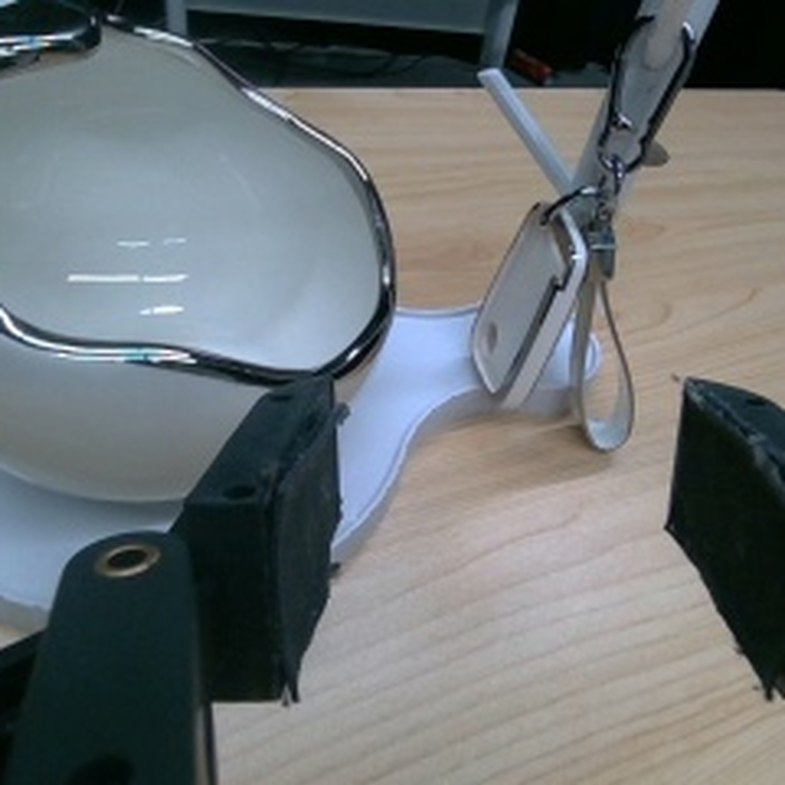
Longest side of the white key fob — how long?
Estimated 2.7 in.

